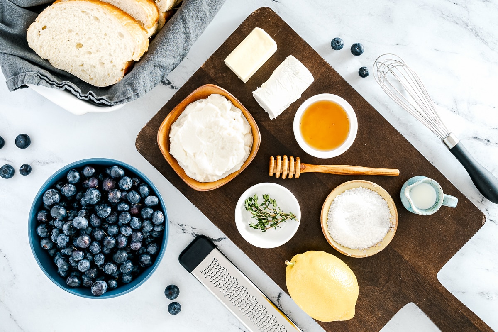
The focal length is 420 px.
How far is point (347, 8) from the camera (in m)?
0.534
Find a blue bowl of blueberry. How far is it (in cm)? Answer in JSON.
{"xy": [98, 228], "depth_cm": 46.8}
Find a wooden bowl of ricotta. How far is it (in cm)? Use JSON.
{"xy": [177, 114], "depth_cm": 48.5}
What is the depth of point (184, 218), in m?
0.530
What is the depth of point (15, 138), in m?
0.526
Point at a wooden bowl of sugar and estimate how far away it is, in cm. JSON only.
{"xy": [358, 218], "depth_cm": 49.4}
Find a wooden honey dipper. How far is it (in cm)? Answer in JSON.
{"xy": [303, 167], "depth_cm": 49.1}
